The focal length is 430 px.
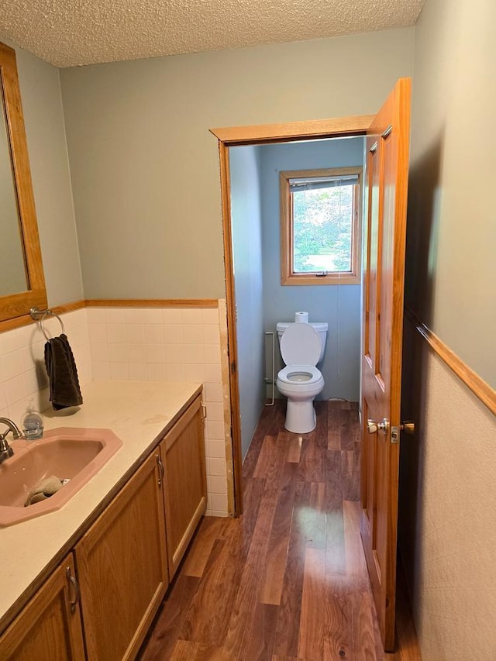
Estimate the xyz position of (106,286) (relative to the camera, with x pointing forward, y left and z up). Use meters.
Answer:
(2.39, 0.78, 0.24)

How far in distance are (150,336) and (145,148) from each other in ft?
3.21

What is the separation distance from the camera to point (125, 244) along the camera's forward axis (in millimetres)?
2320

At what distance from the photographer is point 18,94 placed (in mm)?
1896

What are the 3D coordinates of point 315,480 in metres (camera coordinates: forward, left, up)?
(2.91, -0.45, -1.00)

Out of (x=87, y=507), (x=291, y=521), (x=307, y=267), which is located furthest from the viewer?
(x=307, y=267)

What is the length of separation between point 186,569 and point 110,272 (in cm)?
158

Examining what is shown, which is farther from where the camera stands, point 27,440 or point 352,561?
point 352,561

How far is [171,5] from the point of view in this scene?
1.64m

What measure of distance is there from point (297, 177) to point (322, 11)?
7.25 ft

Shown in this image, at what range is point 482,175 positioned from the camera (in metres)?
1.02

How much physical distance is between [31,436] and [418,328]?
1549mm

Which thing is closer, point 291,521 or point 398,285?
point 398,285

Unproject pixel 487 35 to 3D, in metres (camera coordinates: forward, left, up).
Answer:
(1.01, -0.55, 0.68)

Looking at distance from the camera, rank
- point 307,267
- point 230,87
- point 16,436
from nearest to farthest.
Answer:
1. point 16,436
2. point 230,87
3. point 307,267

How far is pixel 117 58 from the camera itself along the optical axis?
6.87 feet

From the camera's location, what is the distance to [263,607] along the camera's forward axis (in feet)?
6.27

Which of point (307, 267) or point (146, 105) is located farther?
point (307, 267)

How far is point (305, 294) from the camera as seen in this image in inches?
162

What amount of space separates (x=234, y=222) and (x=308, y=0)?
1.34m

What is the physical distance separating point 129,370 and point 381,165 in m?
1.66

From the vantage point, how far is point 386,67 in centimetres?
194

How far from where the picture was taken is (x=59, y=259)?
2203 millimetres
